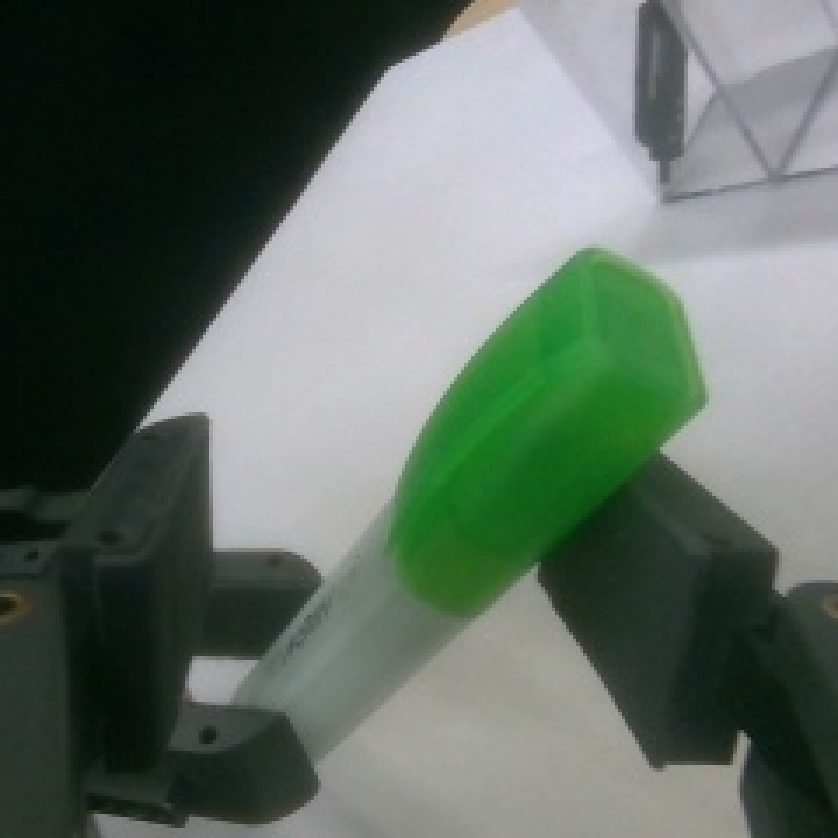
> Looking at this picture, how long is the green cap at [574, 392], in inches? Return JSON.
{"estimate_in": 1.7}
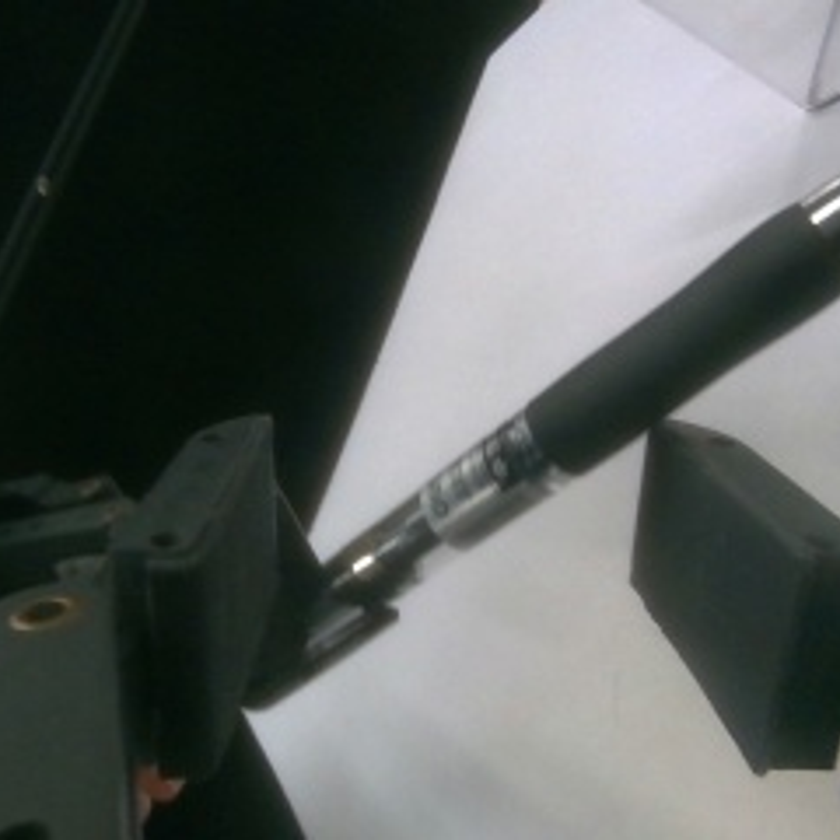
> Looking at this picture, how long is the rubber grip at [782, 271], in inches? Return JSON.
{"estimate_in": 1.5}
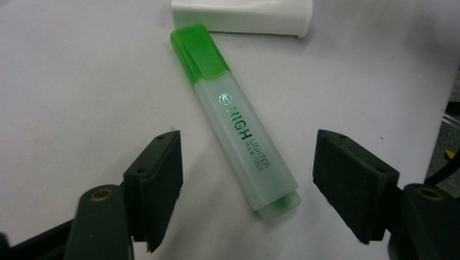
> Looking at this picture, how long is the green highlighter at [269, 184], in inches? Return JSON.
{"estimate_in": 4.7}
